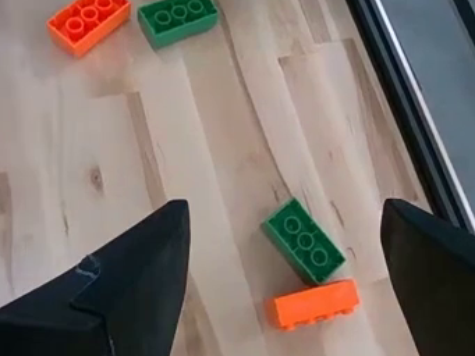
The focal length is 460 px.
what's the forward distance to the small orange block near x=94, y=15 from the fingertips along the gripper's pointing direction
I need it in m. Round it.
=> 0.30 meters in the pointing direction.
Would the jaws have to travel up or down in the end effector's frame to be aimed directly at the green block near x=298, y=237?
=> Go down.
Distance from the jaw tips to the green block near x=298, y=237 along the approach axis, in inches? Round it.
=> I'd say 8 inches.
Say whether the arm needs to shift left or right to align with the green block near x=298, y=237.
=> Pretty sure it's right.
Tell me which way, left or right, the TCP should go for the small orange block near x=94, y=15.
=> From what I can see, left.
